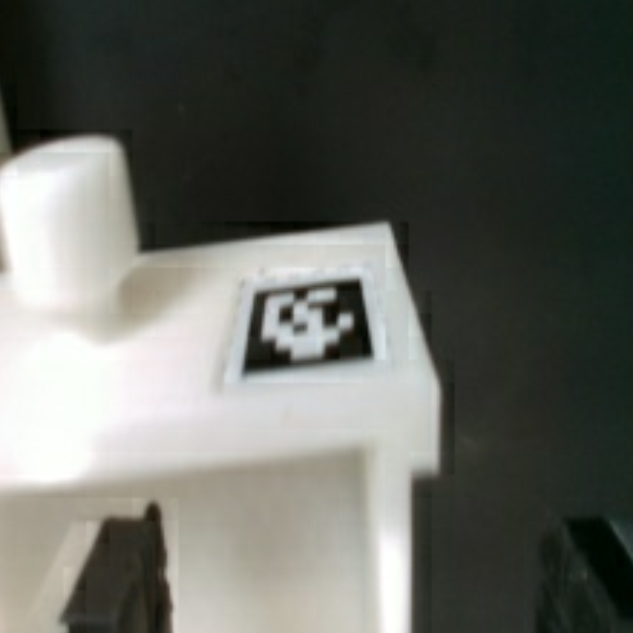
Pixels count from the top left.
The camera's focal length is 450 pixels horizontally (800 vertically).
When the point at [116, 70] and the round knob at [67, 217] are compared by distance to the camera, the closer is the round knob at [67, 217].
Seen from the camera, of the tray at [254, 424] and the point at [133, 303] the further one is the point at [133, 303].
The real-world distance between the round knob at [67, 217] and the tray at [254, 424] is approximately 34 millimetres.
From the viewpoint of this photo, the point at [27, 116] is 141 millimetres away.
